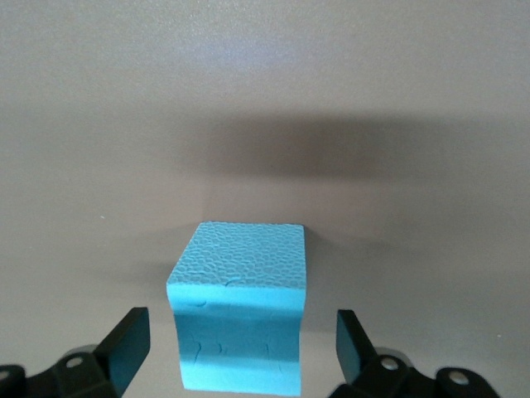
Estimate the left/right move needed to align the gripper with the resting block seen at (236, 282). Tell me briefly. Just about 0.3cm to the left.
